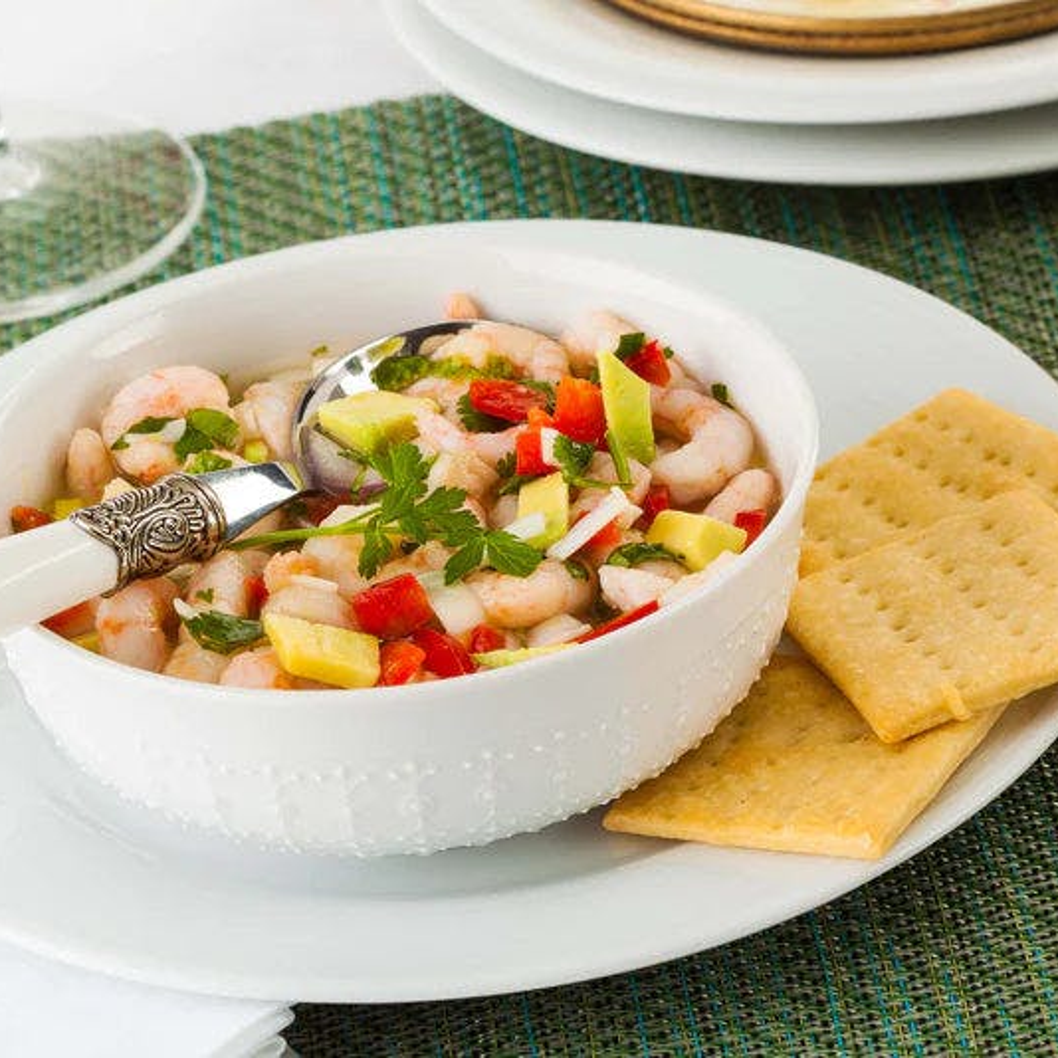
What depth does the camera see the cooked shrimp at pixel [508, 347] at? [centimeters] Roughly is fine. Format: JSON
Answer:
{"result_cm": 67}
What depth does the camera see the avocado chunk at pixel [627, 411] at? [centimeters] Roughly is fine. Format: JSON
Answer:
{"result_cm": 64}
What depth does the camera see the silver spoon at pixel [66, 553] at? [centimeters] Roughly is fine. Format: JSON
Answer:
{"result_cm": 58}
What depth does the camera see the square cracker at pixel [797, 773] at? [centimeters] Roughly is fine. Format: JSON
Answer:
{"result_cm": 59}
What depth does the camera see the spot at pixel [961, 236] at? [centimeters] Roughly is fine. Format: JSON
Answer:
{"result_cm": 80}
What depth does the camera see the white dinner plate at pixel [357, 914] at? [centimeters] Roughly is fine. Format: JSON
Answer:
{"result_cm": 57}
